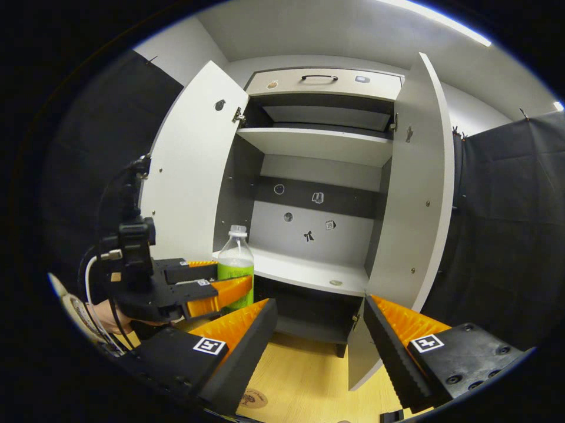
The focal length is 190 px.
Distance, the surface at [262, 329] to the surface at [170, 180]?
1) 23 inches
2) 15 inches
3) 51 inches
4) 34 inches
2) 15 inches
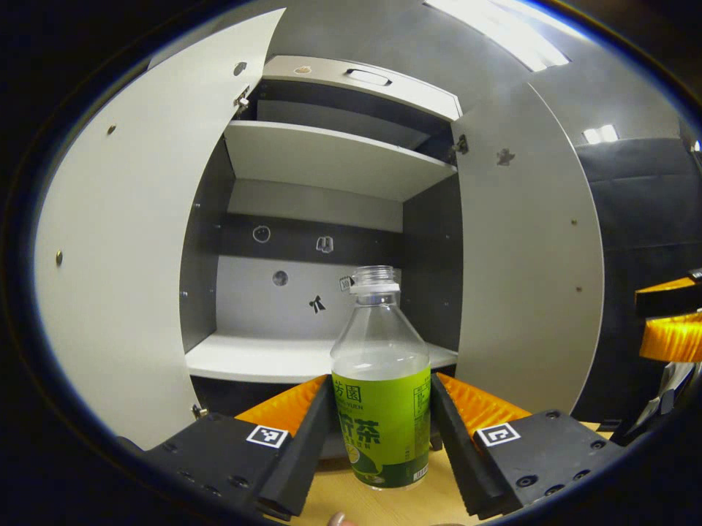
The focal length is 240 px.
Distance, the surface at [433, 199] to the surface at [208, 318]?
1) 9 inches
2) 24 inches
3) 14 inches
4) 5 inches
2) 24 inches
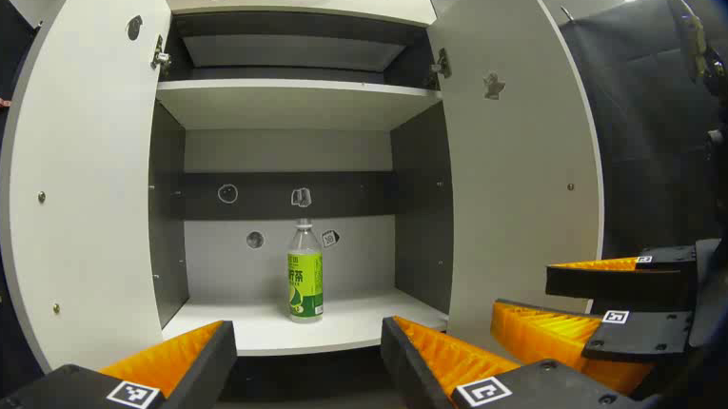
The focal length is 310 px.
Distance, the surface at [198, 114] to the surface at [325, 166]?
1) 12 inches
2) 8 inches
3) 20 inches
1) 12 inches
